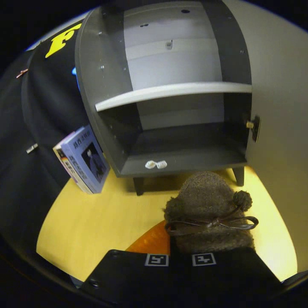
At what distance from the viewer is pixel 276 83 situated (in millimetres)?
126

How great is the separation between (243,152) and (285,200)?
0.656ft

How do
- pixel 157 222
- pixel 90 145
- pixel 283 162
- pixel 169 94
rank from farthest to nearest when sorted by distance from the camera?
pixel 90 145 > pixel 157 222 > pixel 169 94 > pixel 283 162

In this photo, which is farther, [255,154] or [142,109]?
[142,109]

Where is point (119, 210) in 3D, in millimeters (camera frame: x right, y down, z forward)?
(-119, 206, 418)

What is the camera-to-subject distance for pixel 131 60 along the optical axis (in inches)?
16.42

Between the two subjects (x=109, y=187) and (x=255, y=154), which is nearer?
(x=255, y=154)

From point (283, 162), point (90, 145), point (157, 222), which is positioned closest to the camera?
point (283, 162)

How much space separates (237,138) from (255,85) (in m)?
0.216

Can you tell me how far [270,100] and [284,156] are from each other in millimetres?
112

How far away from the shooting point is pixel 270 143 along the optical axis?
0.185 metres

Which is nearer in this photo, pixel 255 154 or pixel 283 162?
pixel 283 162

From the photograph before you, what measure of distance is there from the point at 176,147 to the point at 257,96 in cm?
28.7

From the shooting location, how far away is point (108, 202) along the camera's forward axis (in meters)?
0.463

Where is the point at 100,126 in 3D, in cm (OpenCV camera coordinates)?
(-12.6, -7.2, 30.5)

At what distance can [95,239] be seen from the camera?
1.088 feet

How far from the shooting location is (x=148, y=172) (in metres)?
0.354

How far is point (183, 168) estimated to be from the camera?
0.334 m

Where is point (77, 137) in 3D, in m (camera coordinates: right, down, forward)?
(-0.273, -0.067, 0.437)

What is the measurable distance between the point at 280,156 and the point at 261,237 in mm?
235

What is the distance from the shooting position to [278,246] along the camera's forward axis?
0.151 meters

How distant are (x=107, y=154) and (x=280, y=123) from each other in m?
0.369

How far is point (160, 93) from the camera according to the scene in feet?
0.816
